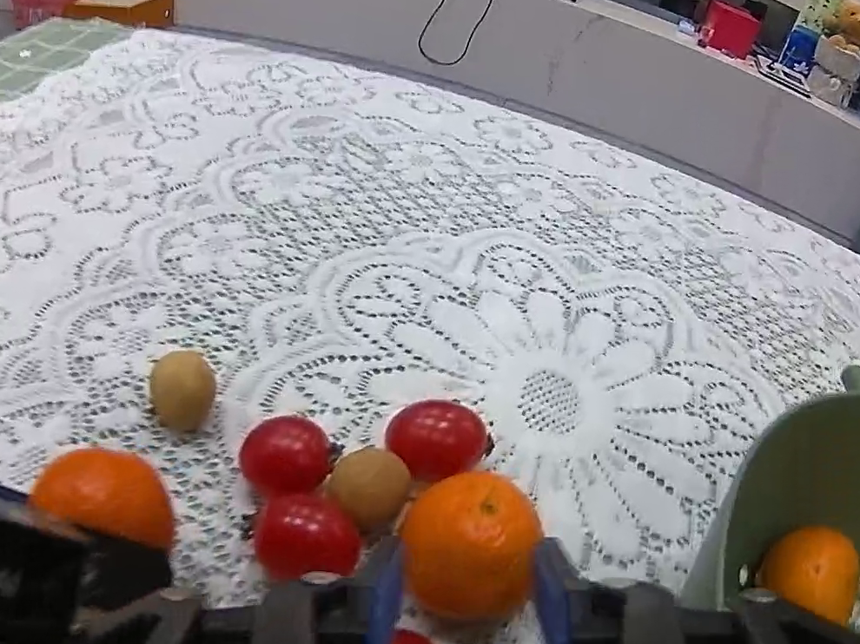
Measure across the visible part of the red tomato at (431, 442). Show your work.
Real size ≈ 2.9 cm
Opposite edges: (407, 465), (469, 409)
Apparent size = √((469 − 407)² + (465 − 409)²) = 84 px
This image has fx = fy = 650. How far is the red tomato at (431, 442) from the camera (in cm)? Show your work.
Distance = focal length × real size ÷ apparent size = 650 × 2.9 ÷ 84 = 22.4 cm
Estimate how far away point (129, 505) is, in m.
0.15
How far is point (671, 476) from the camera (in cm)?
26.0
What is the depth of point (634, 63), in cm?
141.5
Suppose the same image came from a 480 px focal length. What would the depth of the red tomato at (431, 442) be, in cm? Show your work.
Distance = focal length × real size ÷ apparent size = 480 × 2.9 ÷ 84 = 16.6 cm
